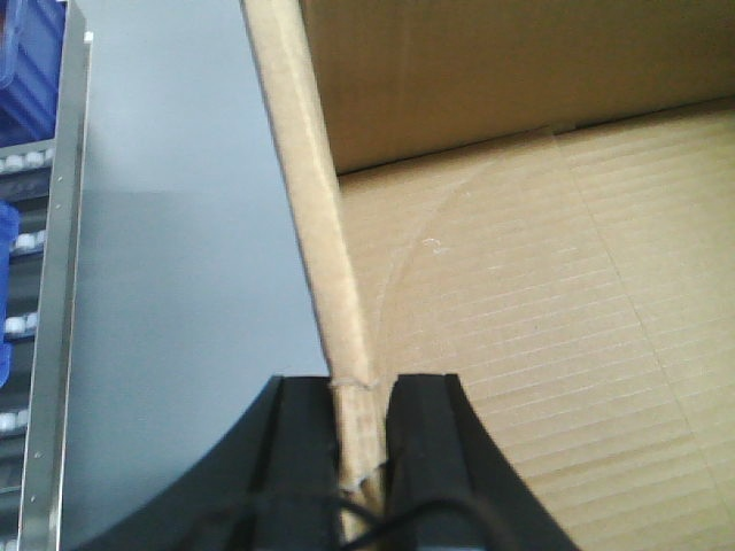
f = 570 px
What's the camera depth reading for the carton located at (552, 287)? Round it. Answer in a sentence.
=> I'd say 12 in.
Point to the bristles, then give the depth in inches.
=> I can't tell, because I don't see any bristles.
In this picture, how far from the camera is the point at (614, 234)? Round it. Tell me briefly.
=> 13 in.
